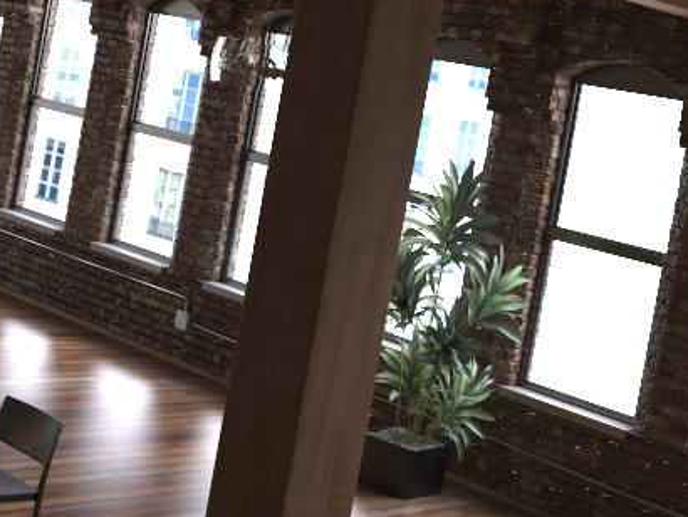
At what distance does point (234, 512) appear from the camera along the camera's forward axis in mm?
4232

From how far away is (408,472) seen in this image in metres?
9.13

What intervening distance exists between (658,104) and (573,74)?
0.62 m

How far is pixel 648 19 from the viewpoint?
8.82m

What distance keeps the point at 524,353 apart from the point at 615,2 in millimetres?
2320

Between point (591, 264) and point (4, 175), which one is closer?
point (591, 264)

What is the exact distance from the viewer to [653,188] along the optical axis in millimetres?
9053

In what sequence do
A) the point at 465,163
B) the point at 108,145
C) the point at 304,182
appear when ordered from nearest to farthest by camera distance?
the point at 304,182, the point at 465,163, the point at 108,145

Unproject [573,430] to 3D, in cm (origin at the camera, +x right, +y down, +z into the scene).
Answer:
(140, 104, 920)

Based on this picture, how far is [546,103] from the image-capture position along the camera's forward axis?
9323 millimetres

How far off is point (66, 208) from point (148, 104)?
4.40ft

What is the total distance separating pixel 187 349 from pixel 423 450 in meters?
3.03

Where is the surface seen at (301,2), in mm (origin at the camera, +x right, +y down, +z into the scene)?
(-120, -714, 4109)

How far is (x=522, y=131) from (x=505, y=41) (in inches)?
23.3

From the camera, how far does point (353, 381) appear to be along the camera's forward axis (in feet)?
13.8

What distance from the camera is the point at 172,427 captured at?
32.3 feet

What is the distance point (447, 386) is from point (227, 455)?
210 inches

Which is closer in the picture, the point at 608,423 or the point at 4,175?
the point at 608,423

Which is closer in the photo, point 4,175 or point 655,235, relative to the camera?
point 655,235

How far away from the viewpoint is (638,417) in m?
8.95

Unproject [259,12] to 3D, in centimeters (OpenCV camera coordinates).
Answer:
(-64, -186, 1116)

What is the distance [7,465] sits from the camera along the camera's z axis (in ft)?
27.7

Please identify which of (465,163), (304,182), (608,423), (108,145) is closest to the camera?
(304,182)
